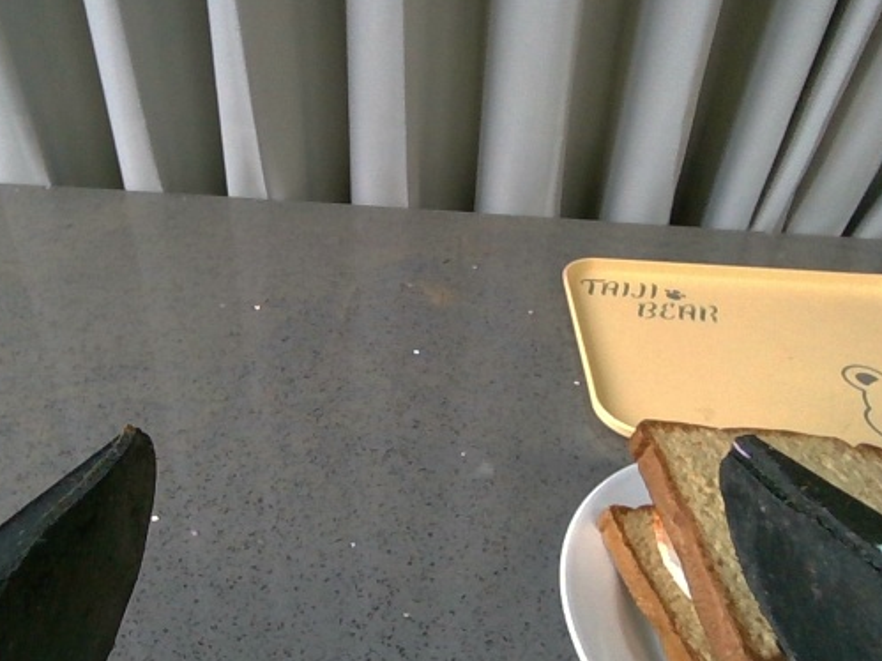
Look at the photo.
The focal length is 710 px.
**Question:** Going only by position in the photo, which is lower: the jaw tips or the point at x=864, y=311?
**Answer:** the jaw tips

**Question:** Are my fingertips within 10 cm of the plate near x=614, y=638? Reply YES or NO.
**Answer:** NO

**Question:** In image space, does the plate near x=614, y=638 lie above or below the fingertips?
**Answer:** below

